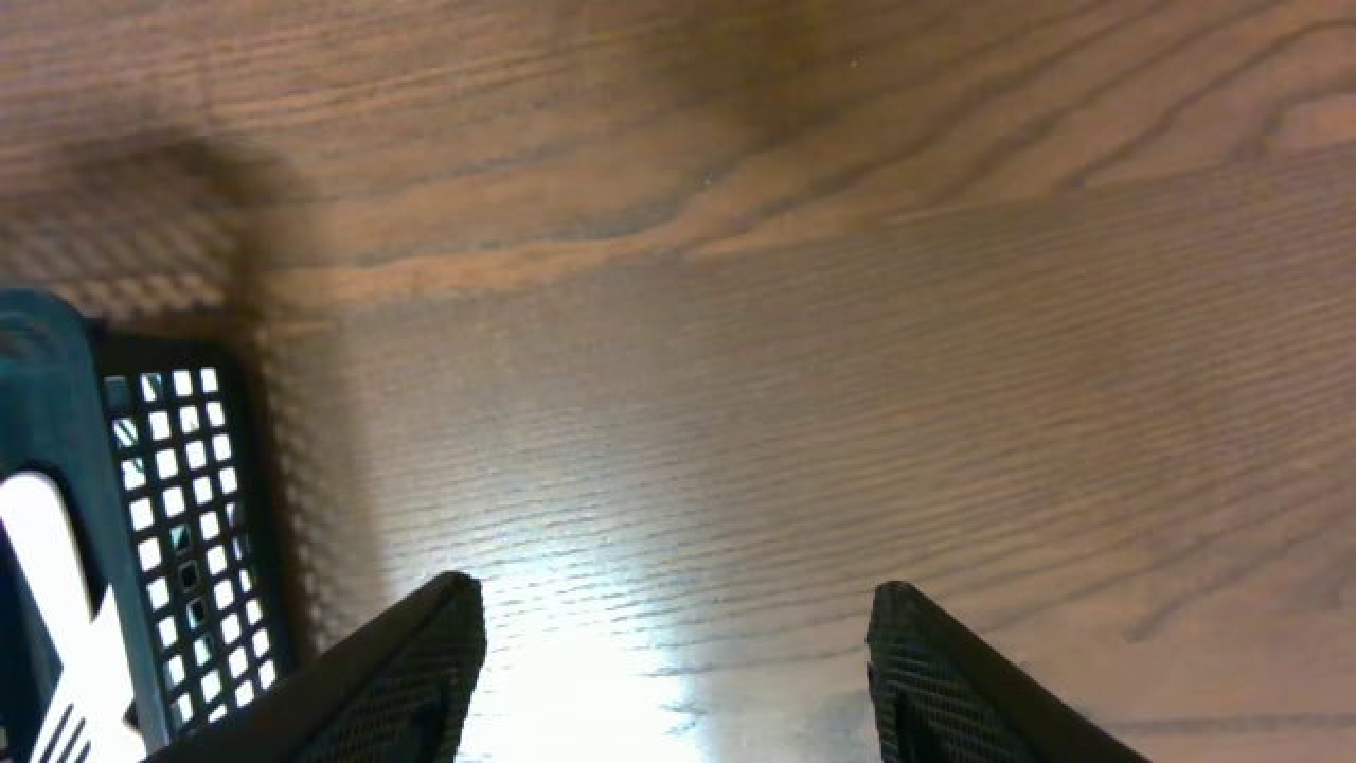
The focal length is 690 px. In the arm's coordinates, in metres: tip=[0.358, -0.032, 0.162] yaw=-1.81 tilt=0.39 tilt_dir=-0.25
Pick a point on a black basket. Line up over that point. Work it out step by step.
Black basket: pixel (123, 405)
Where the gripper would land: (672, 450)
Error right in the picture ≈ -0.160 m
Error up in the picture ≈ 0.022 m
Picture right, in the arm's axes = (cos(yaw), sin(yaw)) = (cos(-1.81), sin(-1.81)) = (-0.237, -0.972)
Picture up, in the arm's axes = (-sin(yaw), cos(yaw)) = (0.972, -0.237)
Move = error right * picture right + error up * picture up = -0.160 * (-0.237, -0.972) + 0.022 * (0.972, -0.237) = (0.059, 0.150) m
Target = tip + move = (0.358, -0.032) + (0.059, 0.150) = (0.417, 0.118) m
Length of the move = sqrt(0.059^2 + 0.150^2) = 0.161 m
Lined up already (within 0.02 m)? 0.161 >= 0.02, so no
